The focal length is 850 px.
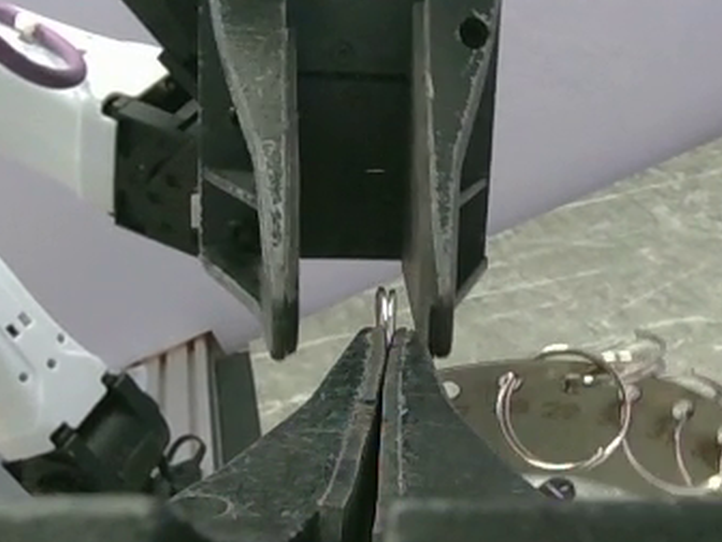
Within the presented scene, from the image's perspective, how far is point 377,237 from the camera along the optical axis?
234mm

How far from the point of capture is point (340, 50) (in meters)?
0.213

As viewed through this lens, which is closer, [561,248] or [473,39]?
[473,39]

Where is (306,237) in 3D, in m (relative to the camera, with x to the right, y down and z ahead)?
(-0.015, -0.009, 0.233)

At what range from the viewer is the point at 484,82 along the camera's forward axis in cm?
21.0

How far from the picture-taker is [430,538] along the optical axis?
3.3cm

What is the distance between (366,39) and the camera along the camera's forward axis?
0.212 metres

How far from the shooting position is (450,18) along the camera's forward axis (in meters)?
0.199

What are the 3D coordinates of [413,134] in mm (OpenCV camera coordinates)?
(13, -33, 202)

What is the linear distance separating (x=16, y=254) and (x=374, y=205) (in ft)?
2.122

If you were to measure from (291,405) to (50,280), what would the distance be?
0.885 feet

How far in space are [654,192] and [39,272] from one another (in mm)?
583

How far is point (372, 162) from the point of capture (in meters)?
0.225

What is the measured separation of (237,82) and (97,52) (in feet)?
0.670

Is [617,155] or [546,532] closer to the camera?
[546,532]

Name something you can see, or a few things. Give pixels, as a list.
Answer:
- keyring (637, 418)

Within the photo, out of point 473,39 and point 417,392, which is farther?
point 473,39

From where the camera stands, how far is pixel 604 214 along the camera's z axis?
0.790m
